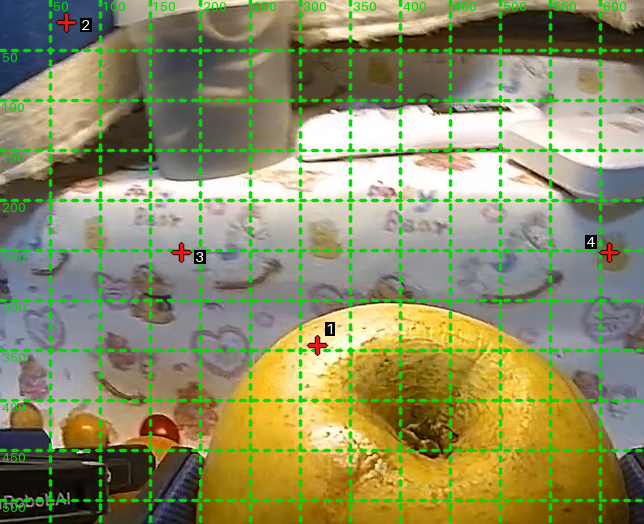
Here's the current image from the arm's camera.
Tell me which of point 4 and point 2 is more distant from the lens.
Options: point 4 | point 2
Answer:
point 2
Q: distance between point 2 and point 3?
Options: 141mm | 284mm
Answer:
141mm
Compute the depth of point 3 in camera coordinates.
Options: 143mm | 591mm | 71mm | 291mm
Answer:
291mm
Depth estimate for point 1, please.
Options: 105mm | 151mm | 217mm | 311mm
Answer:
105mm
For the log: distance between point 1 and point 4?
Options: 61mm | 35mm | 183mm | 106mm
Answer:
183mm
